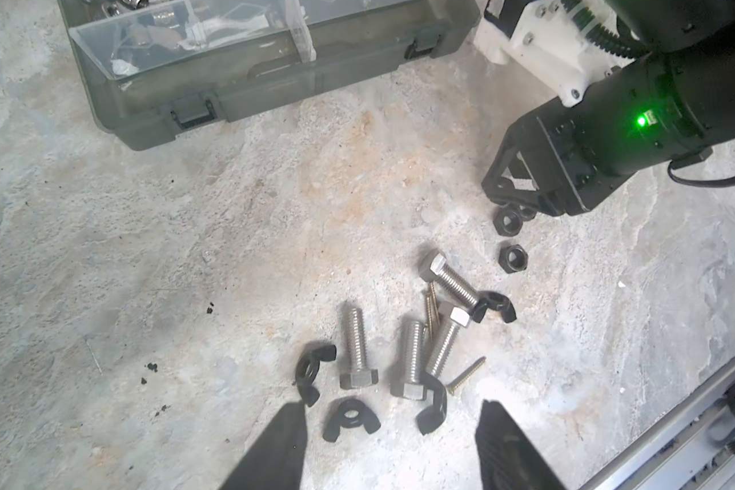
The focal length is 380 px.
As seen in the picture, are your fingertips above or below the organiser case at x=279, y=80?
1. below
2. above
1
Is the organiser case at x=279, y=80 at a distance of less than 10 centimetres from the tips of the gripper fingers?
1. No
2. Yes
1
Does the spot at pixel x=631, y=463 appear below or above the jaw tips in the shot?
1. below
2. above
1
